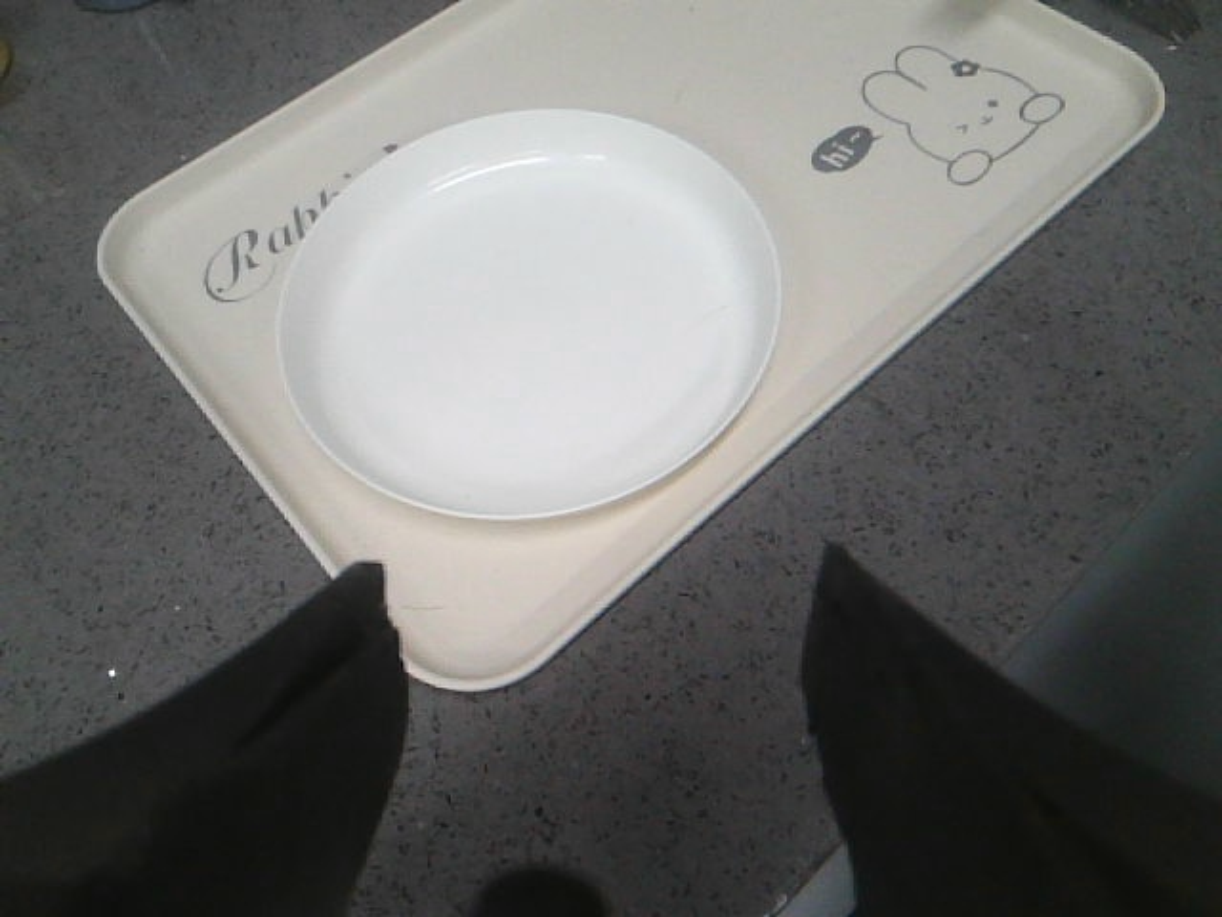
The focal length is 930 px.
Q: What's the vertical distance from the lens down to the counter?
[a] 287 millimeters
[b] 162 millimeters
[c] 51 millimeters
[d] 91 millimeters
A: a
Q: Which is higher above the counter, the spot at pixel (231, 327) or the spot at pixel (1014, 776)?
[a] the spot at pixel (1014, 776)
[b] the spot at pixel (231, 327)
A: a
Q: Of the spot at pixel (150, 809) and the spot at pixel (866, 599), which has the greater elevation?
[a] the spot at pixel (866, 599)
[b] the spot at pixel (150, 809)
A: b
